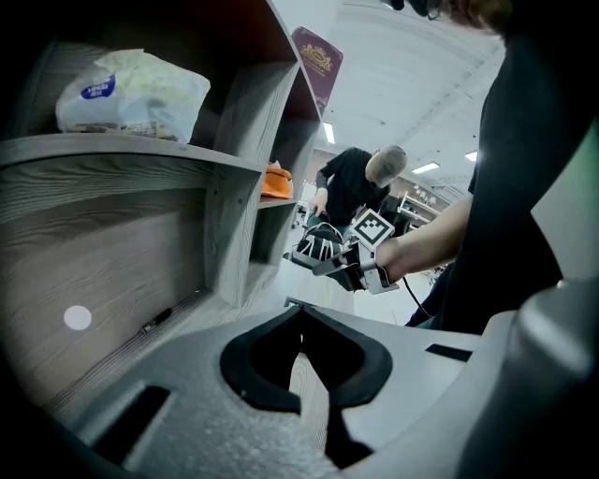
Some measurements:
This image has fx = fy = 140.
Question: depth from camera for the surface at (231, 311)
A. 331mm B. 668mm
Answer: A

Question: Work out how far the surface at (244, 176) is from the camera's viewpoint.
A. 230mm B. 28mm C. 56mm D. 114mm
Answer: A

Question: Along the viewing direction, how far away is the surface at (397, 303)?
A. 847mm B. 1800mm C. 2625mm D. 1235mm
Answer: B

Question: Judging from the image, how far is the surface at (174, 184) from the surface at (244, 176)?
A. 197mm B. 125mm
Answer: B

Question: Please report the distance between the lens and the surface at (198, 312).
A. 489mm B. 290mm
Answer: B

